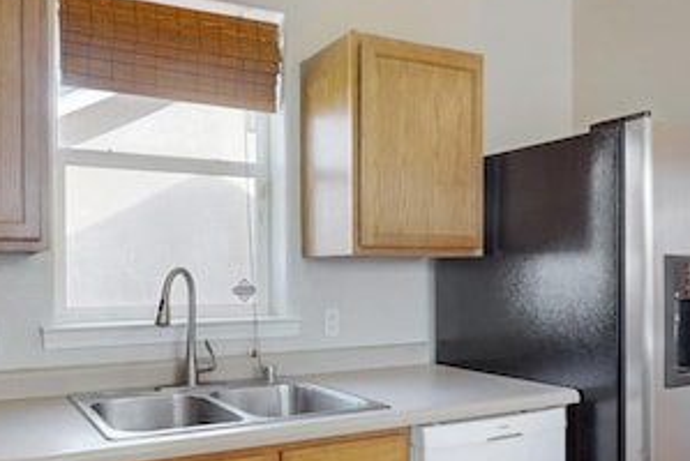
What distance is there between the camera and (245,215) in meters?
2.57

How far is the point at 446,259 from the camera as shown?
2794 mm

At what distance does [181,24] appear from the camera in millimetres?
2356

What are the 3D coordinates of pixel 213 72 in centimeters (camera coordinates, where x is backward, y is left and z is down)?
(-241, 46, -54)

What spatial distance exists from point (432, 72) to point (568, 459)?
1383mm

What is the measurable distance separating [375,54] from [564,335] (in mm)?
1116

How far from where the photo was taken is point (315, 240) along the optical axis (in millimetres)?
2481

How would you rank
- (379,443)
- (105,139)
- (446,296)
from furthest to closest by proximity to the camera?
(446,296) > (105,139) > (379,443)

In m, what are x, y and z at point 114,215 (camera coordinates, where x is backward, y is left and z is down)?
(-2.32, 0.79, -0.05)

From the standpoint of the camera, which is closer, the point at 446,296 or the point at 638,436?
the point at 638,436

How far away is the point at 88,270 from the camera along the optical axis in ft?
7.37

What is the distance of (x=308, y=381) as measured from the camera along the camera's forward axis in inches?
94.0

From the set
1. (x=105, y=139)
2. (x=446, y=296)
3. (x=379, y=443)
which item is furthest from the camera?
(x=446, y=296)

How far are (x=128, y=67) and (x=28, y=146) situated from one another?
21.9 inches

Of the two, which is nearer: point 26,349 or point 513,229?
point 26,349

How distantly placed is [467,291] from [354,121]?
2.77 feet

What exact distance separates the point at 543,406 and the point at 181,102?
5.19 feet

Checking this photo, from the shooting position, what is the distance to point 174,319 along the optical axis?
2325mm

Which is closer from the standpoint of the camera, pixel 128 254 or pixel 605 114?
pixel 128 254

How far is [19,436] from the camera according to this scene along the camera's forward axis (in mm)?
1561

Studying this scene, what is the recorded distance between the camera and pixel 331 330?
2606 millimetres

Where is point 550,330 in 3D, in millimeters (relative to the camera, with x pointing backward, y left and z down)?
(-2298, -683, 341)

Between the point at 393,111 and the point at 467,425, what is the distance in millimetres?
1053
